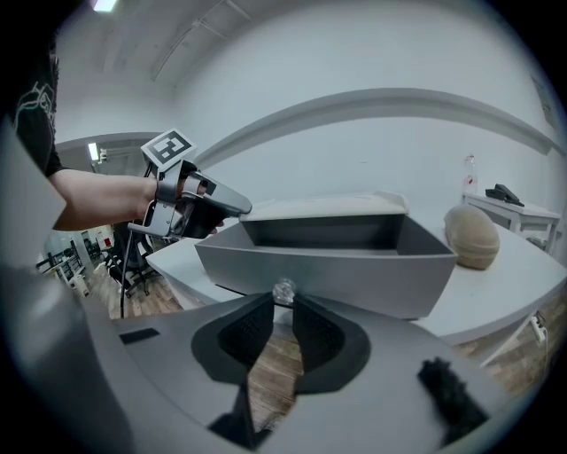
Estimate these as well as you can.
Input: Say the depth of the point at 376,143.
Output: approximately 0.773 m
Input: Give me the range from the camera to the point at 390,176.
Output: approximately 0.811 m
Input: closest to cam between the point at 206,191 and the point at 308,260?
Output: the point at 308,260
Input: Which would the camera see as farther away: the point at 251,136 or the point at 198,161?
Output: the point at 198,161
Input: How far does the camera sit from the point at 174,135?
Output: approximately 0.152 m
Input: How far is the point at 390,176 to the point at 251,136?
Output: approximately 1.264 m
